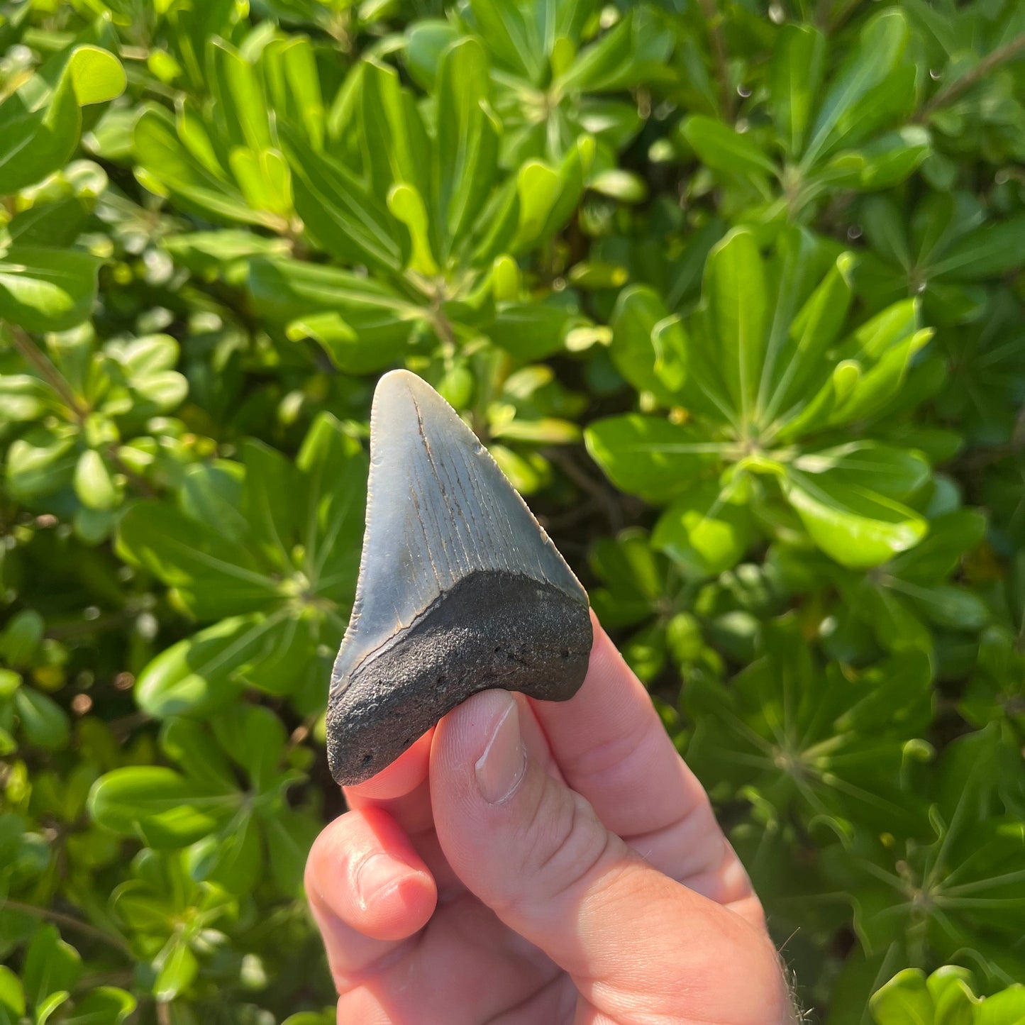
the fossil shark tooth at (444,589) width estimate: 1.7 inches
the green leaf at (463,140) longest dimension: 2.0 inches
